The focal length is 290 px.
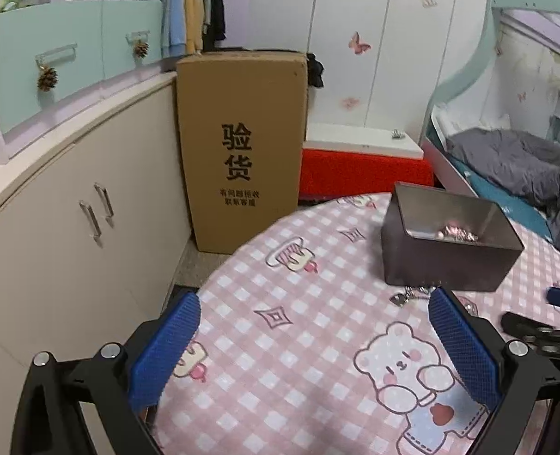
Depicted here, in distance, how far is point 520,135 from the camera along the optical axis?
44.94 inches

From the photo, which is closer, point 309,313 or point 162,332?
point 162,332

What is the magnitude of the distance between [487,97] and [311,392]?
1967 millimetres

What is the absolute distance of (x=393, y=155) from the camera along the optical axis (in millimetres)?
1355

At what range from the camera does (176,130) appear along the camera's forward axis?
0.94m

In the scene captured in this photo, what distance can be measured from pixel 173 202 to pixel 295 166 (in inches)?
18.59

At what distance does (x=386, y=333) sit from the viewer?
228 millimetres

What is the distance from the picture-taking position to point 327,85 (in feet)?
4.73

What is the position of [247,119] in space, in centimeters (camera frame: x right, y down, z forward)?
(-11.2, -35.4, 89.8)

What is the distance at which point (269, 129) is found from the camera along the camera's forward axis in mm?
918

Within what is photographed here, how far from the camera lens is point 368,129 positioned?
154.1 cm

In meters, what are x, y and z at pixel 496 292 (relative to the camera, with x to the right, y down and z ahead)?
(0.245, 0.080, 0.252)

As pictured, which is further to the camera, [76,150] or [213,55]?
[213,55]

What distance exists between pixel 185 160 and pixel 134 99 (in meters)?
0.37

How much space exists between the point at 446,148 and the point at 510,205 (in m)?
0.51

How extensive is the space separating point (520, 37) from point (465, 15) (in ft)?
1.51

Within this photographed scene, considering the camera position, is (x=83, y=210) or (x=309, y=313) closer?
(x=309, y=313)

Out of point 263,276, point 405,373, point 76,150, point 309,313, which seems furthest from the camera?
point 76,150

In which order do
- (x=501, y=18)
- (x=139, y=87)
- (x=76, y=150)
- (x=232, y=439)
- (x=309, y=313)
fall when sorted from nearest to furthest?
(x=232, y=439) → (x=309, y=313) → (x=76, y=150) → (x=139, y=87) → (x=501, y=18)

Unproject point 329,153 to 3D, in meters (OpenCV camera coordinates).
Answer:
(0.238, -0.361, 1.339)

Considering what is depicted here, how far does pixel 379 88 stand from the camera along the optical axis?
1421 mm

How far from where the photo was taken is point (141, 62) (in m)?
0.75

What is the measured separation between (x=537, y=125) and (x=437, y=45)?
41.32 inches
